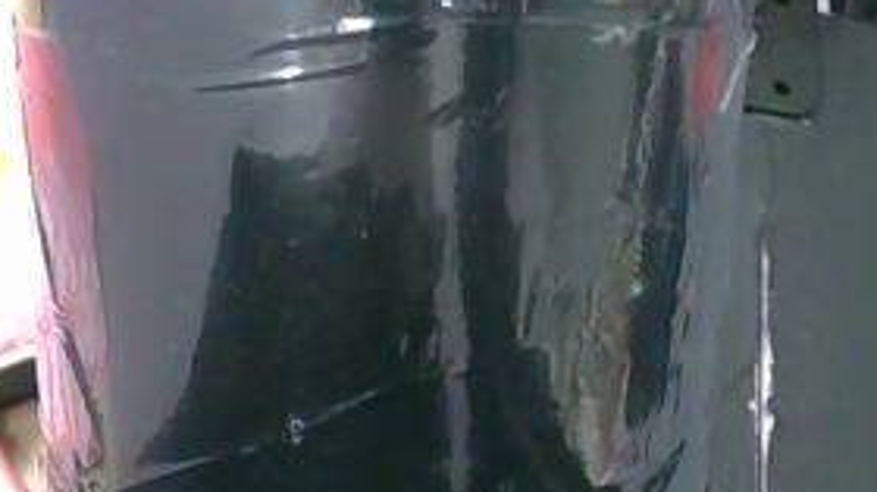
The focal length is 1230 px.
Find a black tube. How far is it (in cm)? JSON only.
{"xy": [389, 1], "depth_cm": 8.1}
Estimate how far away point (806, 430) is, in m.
0.39
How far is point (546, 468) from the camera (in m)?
0.10
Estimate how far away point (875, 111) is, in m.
0.45
